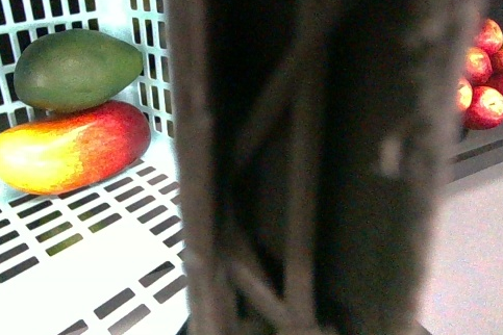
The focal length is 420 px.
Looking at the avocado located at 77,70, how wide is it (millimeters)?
57 millimeters
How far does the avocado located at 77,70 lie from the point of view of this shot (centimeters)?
27.7 centimeters
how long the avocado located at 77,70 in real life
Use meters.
0.090 meters
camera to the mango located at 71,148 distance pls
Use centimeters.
28.4 centimeters
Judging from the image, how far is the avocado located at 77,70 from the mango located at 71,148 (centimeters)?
5.4 centimeters
